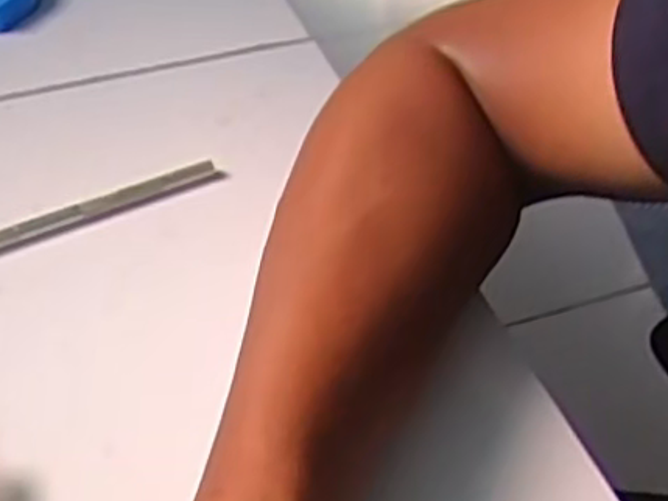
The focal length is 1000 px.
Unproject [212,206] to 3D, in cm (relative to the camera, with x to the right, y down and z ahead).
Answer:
(-5.7, -2.1, 47.2)

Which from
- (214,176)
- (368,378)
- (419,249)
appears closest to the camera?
(368,378)

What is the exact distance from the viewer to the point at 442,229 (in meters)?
0.371

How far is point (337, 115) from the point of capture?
39.1 cm

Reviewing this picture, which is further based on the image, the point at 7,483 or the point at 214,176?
the point at 214,176

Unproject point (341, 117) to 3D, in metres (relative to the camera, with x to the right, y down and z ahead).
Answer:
(0.003, -0.051, 0.387)

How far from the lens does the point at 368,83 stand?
15.64 inches

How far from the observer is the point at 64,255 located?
0.442 meters

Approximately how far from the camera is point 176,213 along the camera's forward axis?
46.4 cm

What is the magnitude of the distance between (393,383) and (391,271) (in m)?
0.039

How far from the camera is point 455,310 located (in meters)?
0.377

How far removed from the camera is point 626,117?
0.355 m

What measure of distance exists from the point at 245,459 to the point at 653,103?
0.597 feet

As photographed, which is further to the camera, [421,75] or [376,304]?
[421,75]

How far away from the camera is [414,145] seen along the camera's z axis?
1.228 ft

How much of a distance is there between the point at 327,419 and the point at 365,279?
0.197ft

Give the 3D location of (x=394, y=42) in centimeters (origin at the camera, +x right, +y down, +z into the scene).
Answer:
(2.5, -8.7, 42.4)

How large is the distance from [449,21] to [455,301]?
127 millimetres

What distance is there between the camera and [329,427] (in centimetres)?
29.8

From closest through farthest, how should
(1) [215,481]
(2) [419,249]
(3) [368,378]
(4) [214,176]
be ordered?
(1) [215,481]
(3) [368,378]
(2) [419,249]
(4) [214,176]

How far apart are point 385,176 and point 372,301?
55 millimetres

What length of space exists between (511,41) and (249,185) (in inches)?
5.66
